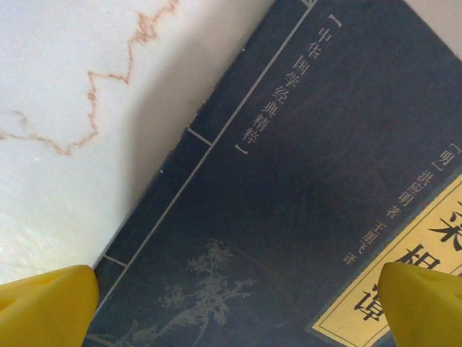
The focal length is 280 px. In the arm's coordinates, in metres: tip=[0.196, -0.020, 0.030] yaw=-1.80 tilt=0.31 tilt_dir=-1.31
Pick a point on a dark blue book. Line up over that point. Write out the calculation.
Dark blue book: pixel (313, 173)
Going straight down, the gripper lands at: (229, 264)
Gap right in the picture ≈ 0.028 m
Gap up in the picture ≈ 0.032 m
Picture right, in the arm's axes = (cos(yaw), sin(yaw)) = (cos(-1.80), sin(-1.80)) = (-0.227, -0.974)
Picture up, in the arm's axes = (-sin(yaw), cos(yaw)) = (0.974, -0.227)
Move = gap right * picture right + gap up * picture up = 0.028 * (-0.227, -0.974) + 0.032 * (0.974, -0.227) = (0.025, -0.035) m
Target = tip + move = (0.196, -0.020) + (0.025, -0.035) = (0.221, -0.055) m
Distance to move = sqrt(0.025^2 + (-0.035)^2) = 0.043 m
Lined up before the move (within 0.02 m)? 0.043 >= 0.02, so no
